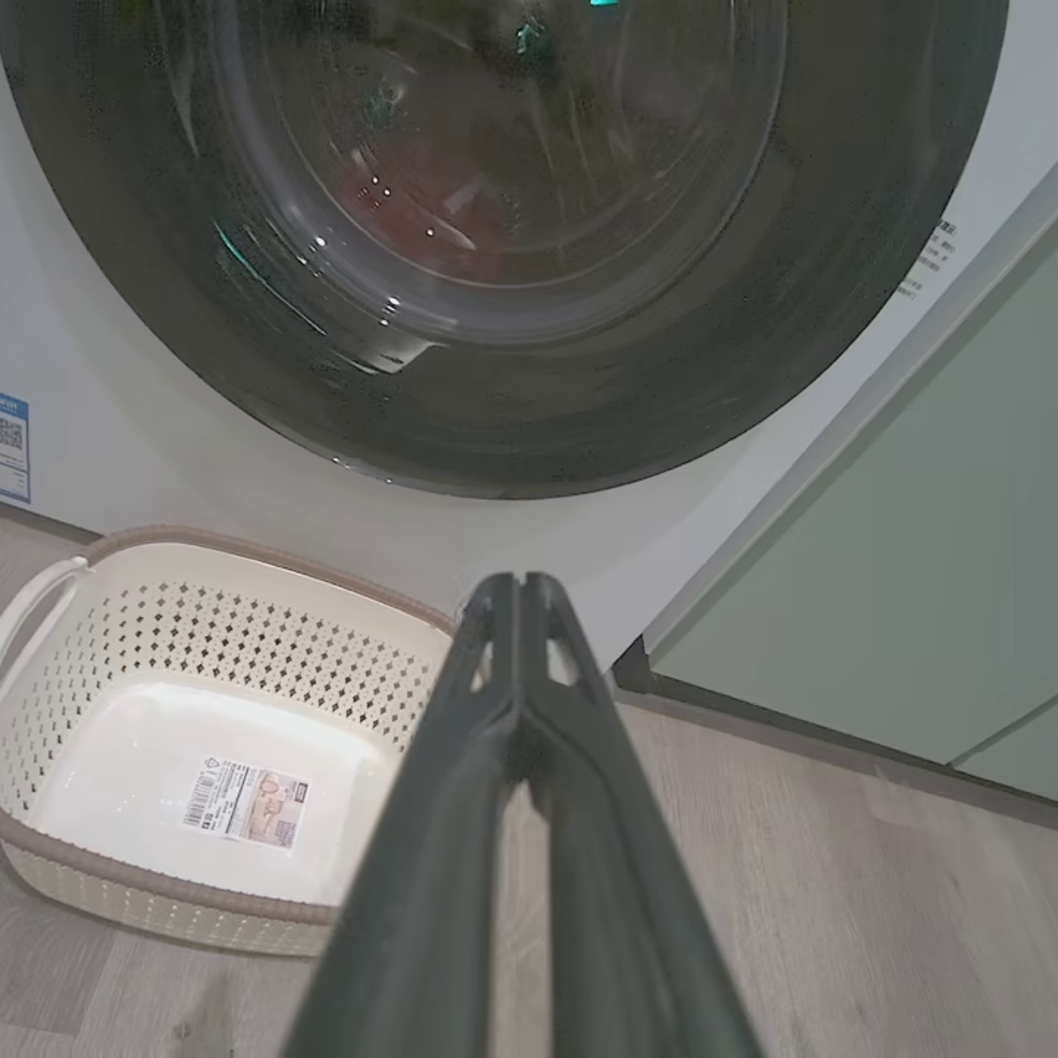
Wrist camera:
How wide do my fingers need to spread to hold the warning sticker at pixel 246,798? 53 mm
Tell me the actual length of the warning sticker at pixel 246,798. 82 mm
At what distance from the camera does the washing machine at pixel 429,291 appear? 475 mm
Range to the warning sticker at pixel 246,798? 545 mm
